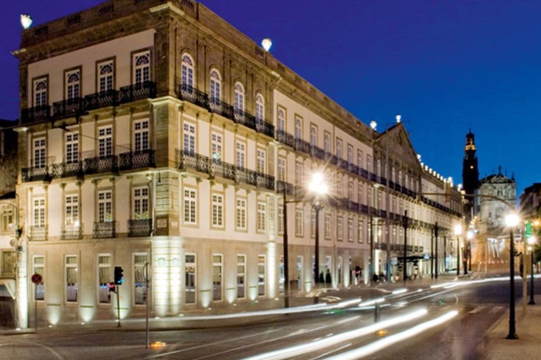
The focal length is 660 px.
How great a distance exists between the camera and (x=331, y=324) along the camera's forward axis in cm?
2627

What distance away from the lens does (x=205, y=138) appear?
36.6m

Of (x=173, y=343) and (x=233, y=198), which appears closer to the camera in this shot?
(x=173, y=343)

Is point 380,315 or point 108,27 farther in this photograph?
point 108,27

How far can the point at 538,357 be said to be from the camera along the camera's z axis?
52.9 feet

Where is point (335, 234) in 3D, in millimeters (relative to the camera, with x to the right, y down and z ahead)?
(5459, 4617, 55095)

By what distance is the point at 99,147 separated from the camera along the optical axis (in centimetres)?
3638

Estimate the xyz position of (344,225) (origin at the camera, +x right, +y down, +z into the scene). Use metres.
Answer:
(6.57, 3.99, 57.69)

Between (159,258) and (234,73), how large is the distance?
41.7ft

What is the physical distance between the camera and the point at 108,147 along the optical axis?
36.1 metres

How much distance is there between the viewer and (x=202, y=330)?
88.3 ft

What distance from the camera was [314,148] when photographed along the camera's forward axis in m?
51.6

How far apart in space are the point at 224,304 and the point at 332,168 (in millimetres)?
21357

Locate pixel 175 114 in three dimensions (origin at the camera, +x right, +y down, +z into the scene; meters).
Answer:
(-4.87, -3.35, 34.04)

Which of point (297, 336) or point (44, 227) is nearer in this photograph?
point (297, 336)

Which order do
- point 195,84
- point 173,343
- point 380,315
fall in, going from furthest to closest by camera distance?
point 195,84
point 380,315
point 173,343

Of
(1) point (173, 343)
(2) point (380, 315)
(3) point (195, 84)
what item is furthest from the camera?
(3) point (195, 84)

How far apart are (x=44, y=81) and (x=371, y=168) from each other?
3638 cm

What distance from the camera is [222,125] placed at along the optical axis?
38151mm

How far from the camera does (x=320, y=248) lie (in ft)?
169

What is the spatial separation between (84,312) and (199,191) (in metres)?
8.96

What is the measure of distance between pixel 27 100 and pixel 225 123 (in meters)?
12.1

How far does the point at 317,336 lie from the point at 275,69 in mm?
26691
